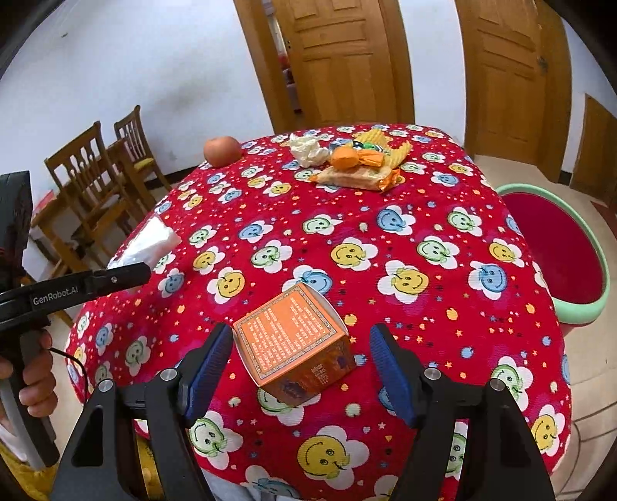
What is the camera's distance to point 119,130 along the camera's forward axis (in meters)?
1.347

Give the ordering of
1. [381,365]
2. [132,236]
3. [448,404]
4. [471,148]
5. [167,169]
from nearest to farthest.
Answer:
[448,404]
[381,365]
[132,236]
[471,148]
[167,169]

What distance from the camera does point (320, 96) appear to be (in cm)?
150.9

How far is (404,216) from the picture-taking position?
21.7 centimetres

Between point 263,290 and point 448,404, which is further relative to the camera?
point 263,290

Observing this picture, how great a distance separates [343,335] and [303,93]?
1.992 metres

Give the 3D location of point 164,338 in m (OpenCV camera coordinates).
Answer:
(-0.121, 0.065, 0.174)

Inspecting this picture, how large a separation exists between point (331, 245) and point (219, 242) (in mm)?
125

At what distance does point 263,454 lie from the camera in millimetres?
104

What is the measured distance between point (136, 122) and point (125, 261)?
72.46 inches

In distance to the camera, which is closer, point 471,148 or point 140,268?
point 140,268

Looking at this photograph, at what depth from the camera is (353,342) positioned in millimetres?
145

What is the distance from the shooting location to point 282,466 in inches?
3.85

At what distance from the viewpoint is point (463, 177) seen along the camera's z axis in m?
0.240

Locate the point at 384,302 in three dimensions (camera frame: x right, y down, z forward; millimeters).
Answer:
(57, 27, 159)

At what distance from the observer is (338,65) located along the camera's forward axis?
1.244 metres

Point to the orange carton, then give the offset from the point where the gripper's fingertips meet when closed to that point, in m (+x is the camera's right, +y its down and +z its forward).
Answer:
(295, 347), offset (-0.005, 0.001, -0.027)

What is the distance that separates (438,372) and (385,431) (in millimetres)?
62
